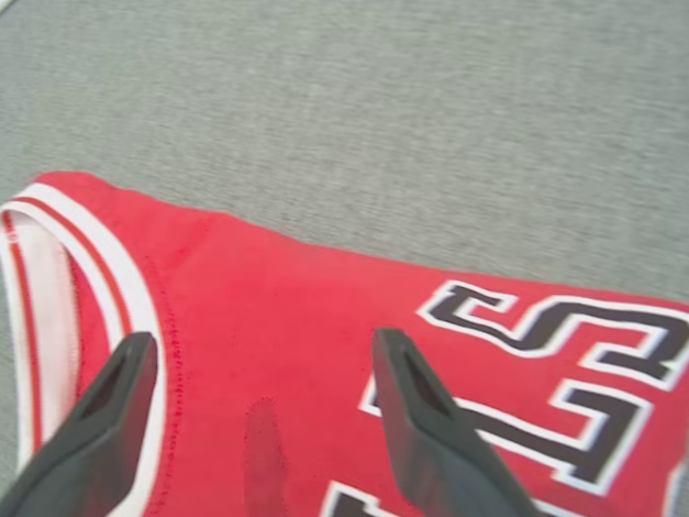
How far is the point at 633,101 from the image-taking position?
0.200 meters

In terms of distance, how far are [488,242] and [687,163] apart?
0.063 metres

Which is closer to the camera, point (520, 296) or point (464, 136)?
point (520, 296)

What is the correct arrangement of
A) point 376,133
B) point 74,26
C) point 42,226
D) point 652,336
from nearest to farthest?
point 652,336
point 42,226
point 376,133
point 74,26

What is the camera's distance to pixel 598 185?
0.193 meters

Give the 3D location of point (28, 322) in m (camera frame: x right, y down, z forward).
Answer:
(-0.117, 0.023, 0.183)

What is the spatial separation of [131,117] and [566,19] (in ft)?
0.603

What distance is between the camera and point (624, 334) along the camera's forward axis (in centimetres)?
15.9

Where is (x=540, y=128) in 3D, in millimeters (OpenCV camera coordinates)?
(65, -44, 204)

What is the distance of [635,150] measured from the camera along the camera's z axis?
19.5 cm

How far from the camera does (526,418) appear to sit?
145 mm

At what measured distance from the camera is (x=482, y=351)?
0.157 metres

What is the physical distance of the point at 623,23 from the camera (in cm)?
21.2

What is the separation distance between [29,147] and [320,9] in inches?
6.36

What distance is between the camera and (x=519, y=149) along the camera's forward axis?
20.2 cm

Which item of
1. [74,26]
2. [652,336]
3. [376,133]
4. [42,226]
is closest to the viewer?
[652,336]

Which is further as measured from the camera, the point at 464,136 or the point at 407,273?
the point at 464,136

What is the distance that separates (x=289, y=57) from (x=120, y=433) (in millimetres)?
200

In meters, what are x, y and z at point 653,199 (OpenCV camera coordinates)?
(0.094, -0.018, 0.188)

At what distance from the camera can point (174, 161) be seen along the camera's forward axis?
236 mm

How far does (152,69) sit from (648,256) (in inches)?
8.65

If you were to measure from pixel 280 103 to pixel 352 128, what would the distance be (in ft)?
0.115
